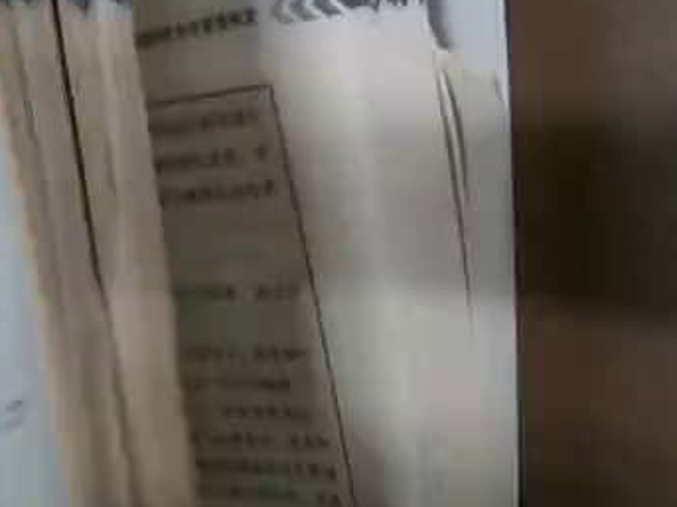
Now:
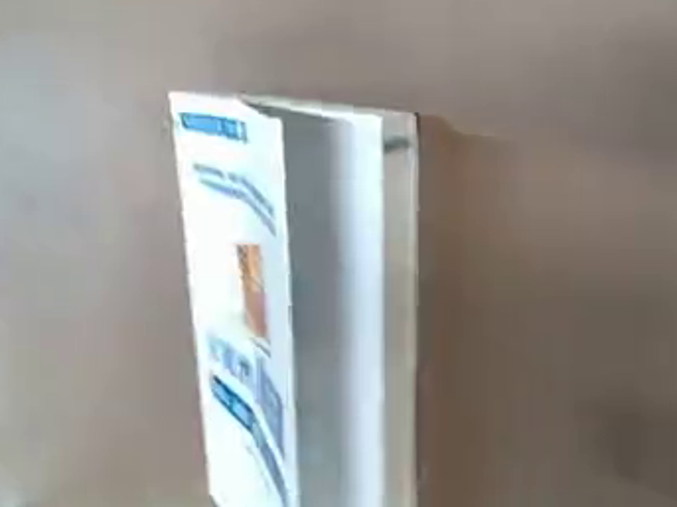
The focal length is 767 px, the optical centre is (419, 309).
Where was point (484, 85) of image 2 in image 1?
out of view
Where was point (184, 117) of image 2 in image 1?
hidden
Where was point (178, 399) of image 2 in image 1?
out of view
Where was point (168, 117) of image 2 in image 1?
hidden
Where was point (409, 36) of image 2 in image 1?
out of view
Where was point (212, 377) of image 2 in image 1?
out of view
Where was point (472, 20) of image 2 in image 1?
out of view
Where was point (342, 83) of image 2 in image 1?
out of view
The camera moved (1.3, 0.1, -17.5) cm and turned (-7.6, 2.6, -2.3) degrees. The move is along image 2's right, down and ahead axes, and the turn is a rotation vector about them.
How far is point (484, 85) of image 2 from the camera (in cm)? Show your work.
Match in image 1: out of view, so can't triangulate
Depth by eye ≈ 25.9 cm
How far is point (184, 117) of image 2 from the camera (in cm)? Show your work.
Match in image 1: hidden, so can't triangulate
Depth by eye ≈ 37.0 cm
